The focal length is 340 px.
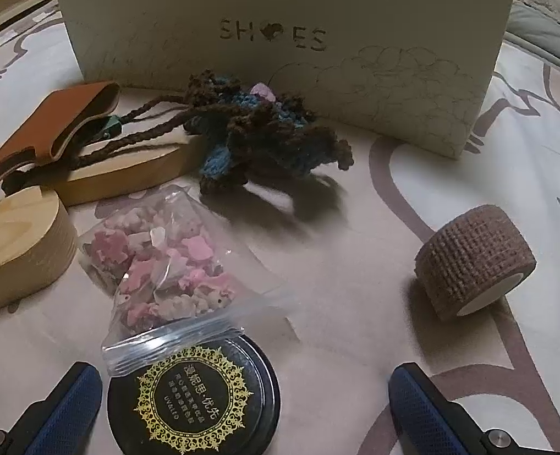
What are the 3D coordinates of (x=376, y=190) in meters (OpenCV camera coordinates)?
(0.044, -0.017, 0.151)

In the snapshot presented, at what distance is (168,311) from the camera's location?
0.091 meters

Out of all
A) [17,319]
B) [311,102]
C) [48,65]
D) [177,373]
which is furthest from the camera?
[48,65]

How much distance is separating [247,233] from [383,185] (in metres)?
0.069

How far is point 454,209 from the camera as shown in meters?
0.148

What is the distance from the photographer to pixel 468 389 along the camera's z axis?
0.304 ft

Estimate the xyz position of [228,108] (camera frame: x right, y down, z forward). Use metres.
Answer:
(-0.020, -0.047, 0.128)

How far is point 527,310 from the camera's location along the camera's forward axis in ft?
0.372

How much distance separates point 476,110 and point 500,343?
118 mm

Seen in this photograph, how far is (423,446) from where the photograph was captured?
0.073 meters

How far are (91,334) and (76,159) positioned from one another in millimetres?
84

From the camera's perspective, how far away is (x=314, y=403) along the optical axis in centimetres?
9.0

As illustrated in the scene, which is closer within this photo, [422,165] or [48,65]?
[422,165]

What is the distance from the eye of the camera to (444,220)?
0.143 meters

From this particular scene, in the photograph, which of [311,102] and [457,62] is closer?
[457,62]

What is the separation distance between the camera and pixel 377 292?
11.6cm

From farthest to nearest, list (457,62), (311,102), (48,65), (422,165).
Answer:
(48,65), (311,102), (422,165), (457,62)

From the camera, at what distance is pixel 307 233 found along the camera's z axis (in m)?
0.132

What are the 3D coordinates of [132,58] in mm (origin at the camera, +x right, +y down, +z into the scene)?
(-102, -126, 208)

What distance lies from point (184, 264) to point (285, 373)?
0.046 metres

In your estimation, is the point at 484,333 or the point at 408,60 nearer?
the point at 484,333

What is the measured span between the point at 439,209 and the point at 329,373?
0.311 ft

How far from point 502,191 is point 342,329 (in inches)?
5.15
